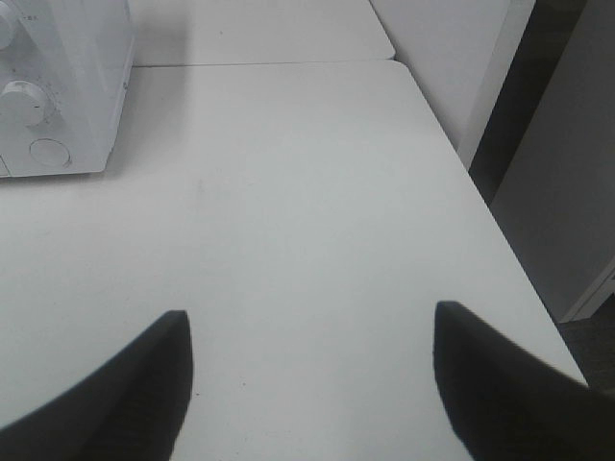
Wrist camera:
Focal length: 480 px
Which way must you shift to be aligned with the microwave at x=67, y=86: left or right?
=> Left
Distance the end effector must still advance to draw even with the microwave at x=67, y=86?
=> Around 35.3 cm
